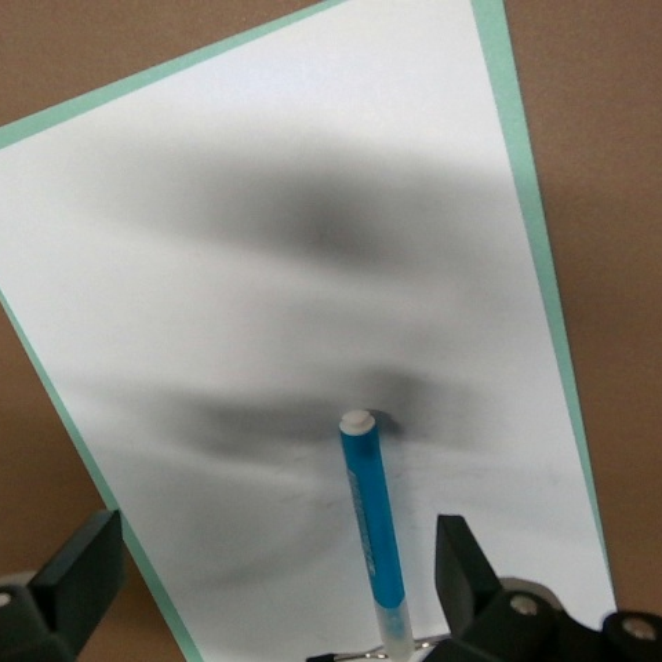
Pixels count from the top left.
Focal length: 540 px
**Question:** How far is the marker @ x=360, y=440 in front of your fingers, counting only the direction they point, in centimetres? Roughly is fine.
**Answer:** Looks like 6 cm.

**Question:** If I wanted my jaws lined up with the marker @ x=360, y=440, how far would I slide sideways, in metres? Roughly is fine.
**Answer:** I'd say 0.03 m to the right.

